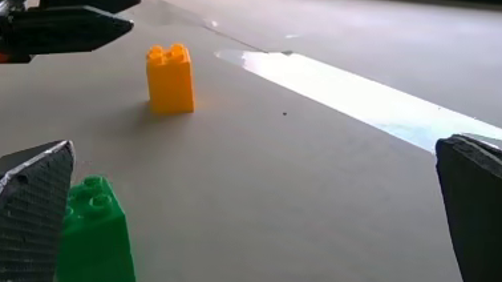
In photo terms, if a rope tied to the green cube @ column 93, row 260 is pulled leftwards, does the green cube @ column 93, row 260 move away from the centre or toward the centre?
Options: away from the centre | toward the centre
away from the centre
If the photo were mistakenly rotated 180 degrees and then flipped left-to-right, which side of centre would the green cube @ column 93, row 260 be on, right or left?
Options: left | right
left
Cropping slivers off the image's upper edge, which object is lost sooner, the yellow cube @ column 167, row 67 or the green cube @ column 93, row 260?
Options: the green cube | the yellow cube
the yellow cube
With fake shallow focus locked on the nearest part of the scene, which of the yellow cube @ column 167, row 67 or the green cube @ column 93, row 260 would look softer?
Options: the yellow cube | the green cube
the yellow cube
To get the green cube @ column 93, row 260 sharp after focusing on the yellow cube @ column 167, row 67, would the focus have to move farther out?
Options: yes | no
no
